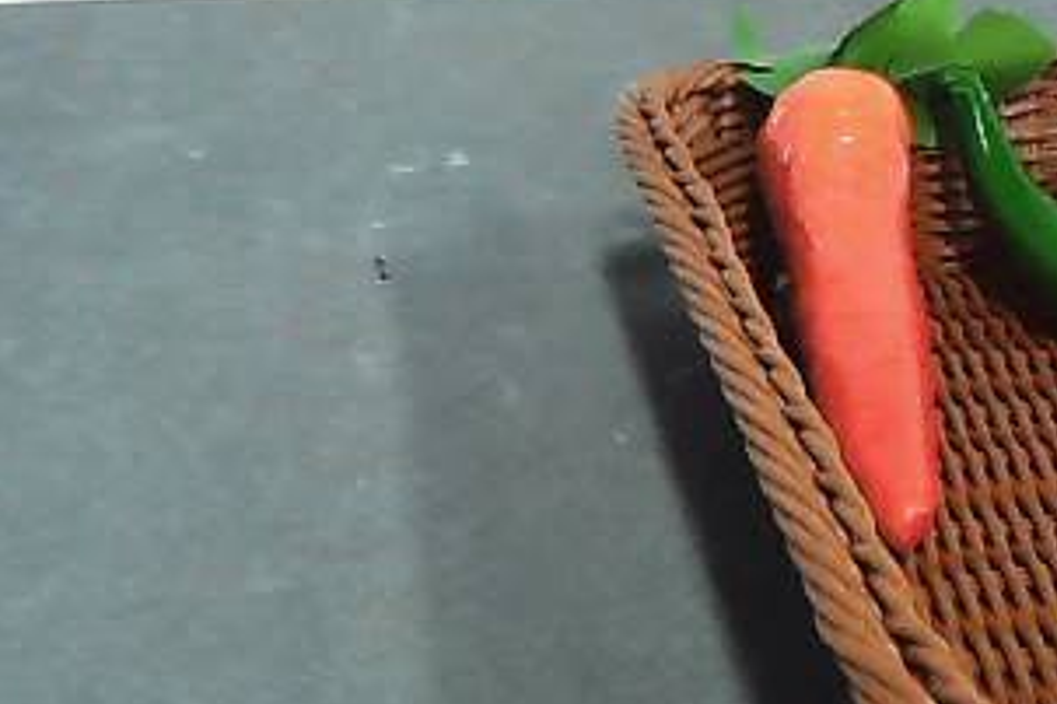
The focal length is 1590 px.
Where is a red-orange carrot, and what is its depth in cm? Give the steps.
Position in the image: (831, 145)
Endpoints: (797, 313), (922, 300)
Size in pixels = √((922 - 797)² + (313 - 300)²) = 126 px
Physical size ≈ 2.9 cm
Distance from the camera = focal length × physical size / size in pixels = 1590 × 2.9 / 126 = 36.6 cm
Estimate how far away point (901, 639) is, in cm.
23.2
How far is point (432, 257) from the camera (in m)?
0.488
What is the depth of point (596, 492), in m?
0.379
